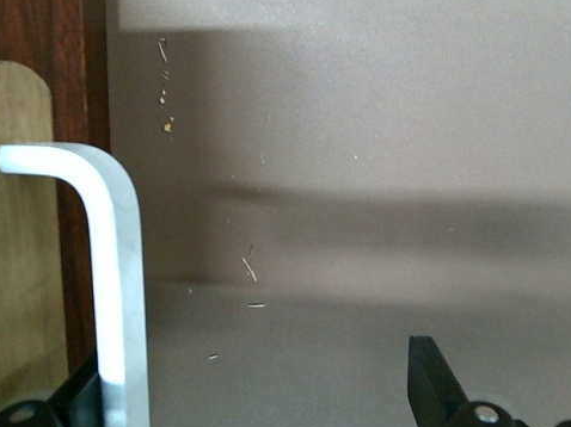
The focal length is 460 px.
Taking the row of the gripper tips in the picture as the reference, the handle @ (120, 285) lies above it.
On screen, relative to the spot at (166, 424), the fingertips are higher.
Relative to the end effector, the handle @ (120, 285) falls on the left.
